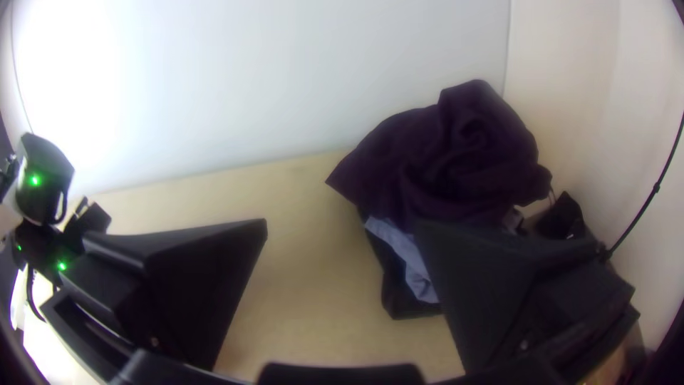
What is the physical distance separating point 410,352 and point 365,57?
21.00 inches

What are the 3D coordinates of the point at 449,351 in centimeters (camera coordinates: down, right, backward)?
(20.5, 11.7, -18.8)

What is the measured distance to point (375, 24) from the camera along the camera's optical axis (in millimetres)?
462

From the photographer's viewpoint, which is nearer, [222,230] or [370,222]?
[222,230]

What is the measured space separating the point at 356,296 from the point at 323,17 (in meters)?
0.497

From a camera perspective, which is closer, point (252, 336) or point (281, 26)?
point (252, 336)

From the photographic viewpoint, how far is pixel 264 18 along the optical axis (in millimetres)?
421

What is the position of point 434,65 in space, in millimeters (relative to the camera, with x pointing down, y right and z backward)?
(-239, 223, -533)

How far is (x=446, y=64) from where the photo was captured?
534 millimetres

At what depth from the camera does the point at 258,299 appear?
264 mm

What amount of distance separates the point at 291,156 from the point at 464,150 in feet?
1.584

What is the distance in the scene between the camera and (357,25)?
0.458 meters

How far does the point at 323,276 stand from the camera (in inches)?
11.40

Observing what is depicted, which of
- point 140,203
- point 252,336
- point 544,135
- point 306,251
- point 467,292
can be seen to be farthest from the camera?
point 544,135

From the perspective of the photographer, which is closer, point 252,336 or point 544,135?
point 252,336

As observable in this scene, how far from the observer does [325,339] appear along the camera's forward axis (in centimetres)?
22.1

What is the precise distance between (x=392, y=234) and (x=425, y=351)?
14.6 centimetres

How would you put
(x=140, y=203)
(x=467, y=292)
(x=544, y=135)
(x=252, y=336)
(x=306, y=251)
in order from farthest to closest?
(x=544, y=135)
(x=140, y=203)
(x=306, y=251)
(x=252, y=336)
(x=467, y=292)

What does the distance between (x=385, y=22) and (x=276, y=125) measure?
34.8cm

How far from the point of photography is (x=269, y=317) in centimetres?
24.4

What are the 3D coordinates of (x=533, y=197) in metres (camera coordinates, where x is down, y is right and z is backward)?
(0.037, 0.206, -0.204)

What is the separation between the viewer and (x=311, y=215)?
1.237ft

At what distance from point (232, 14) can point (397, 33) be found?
35.8cm
